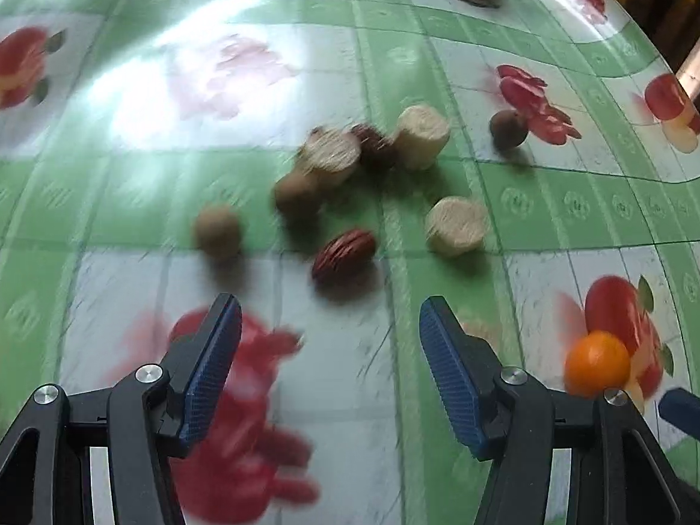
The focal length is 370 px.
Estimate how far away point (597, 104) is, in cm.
26.6
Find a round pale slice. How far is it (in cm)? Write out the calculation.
Location: (455, 225)
Edge pixels: (457, 196), (457, 255)
Size in pixels = 255 − 196 = 59 px
Physical size ≈ 2.7 cm
Distance = focal length × physical size ÷ size in pixels = 370 × 2.7 ÷ 59 = 16.9 cm
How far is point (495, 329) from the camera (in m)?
0.149
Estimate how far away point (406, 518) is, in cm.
10.3
